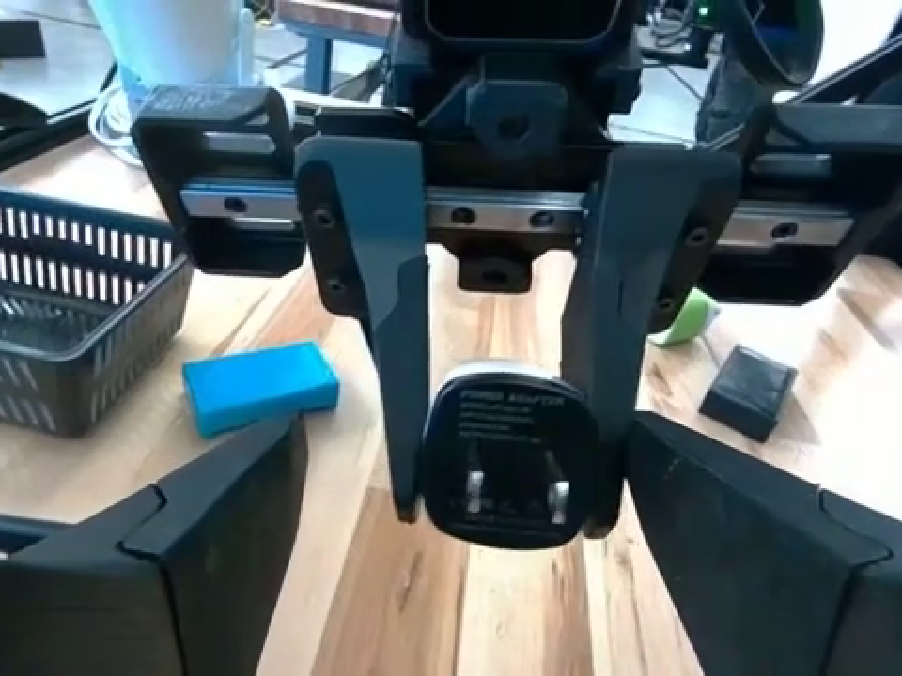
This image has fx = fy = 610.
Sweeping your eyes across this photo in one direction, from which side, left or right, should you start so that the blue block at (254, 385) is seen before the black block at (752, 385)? Left.
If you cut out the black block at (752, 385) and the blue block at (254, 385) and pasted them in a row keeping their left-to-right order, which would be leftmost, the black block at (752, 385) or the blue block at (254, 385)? The blue block.
